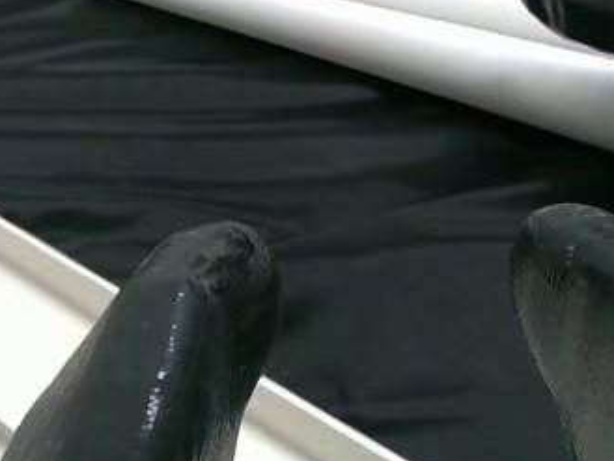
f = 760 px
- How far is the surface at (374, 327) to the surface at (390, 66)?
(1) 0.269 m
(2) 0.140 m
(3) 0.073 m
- (2) 0.140 m
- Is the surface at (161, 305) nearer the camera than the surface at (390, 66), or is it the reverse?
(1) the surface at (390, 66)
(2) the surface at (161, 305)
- (2) the surface at (161, 305)
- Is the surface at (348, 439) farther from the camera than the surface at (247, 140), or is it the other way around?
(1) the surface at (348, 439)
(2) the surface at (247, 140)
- (2) the surface at (247, 140)
